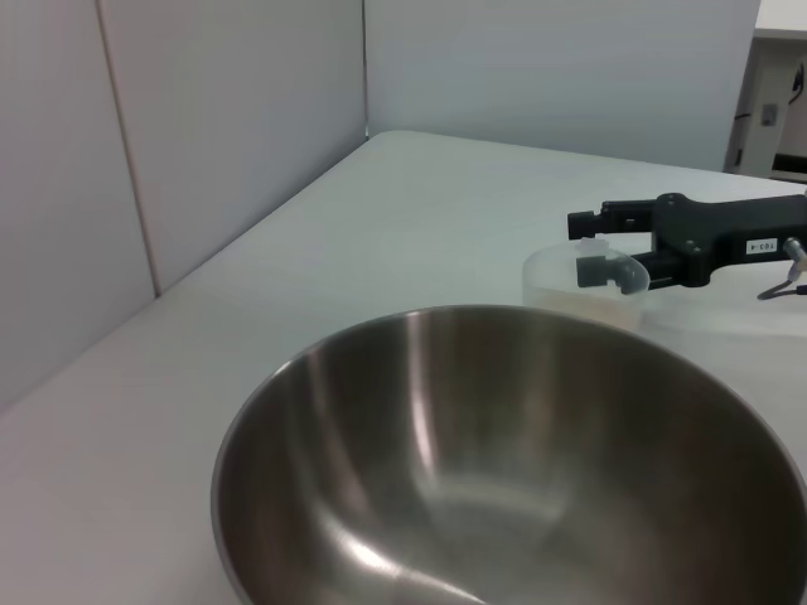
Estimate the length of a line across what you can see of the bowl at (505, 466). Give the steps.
Physical size ≈ 22.1 cm
Edges: (220, 455), (787, 455)
Size in pixels = 787 − 220 = 567 px
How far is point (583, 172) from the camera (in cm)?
75.0
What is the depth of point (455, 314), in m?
0.401
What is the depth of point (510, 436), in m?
0.405
